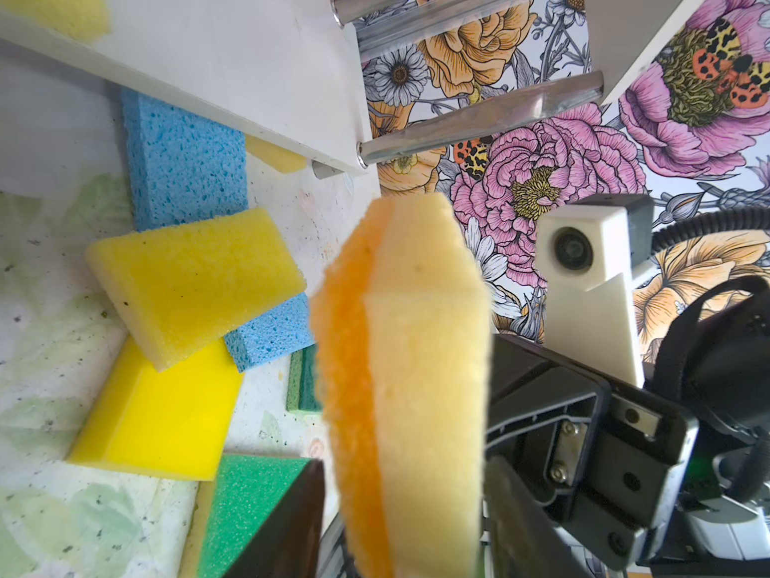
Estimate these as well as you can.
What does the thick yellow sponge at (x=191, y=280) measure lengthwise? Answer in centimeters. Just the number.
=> 11.5
